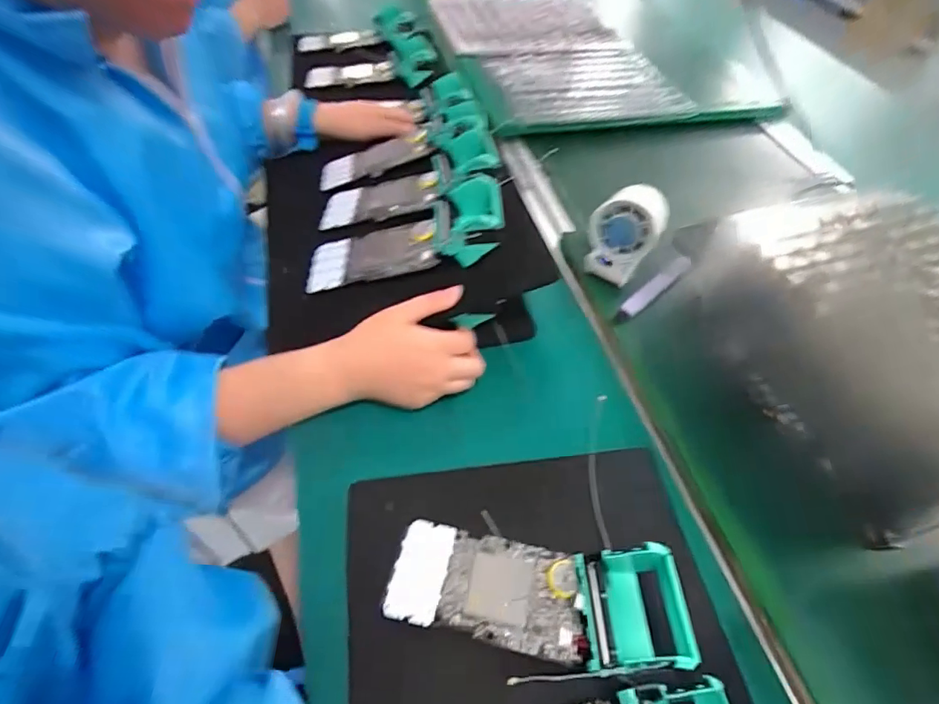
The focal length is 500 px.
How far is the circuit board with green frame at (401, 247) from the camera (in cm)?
48.3
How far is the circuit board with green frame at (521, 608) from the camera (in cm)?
32.4
